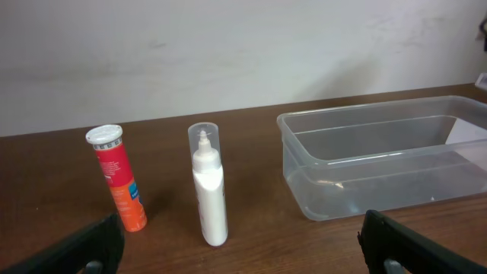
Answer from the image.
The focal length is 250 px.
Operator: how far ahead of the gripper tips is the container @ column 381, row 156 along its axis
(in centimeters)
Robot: 16.1 centimeters.
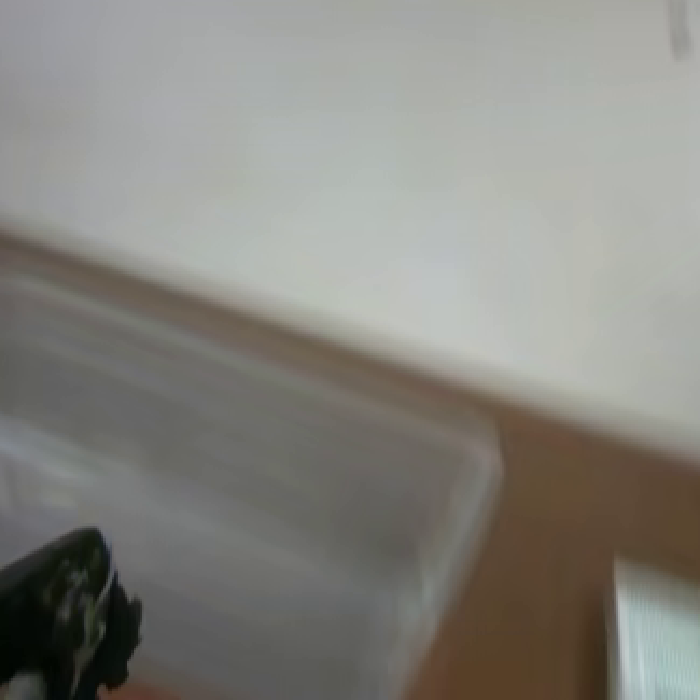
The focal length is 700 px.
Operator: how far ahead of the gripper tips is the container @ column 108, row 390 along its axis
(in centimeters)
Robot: 28.1 centimeters.
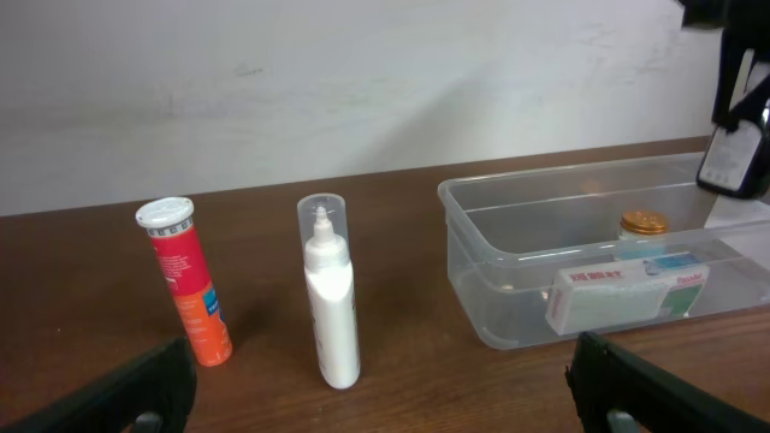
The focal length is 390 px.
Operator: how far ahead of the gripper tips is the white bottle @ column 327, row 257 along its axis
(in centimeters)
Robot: 13.3 centimeters.
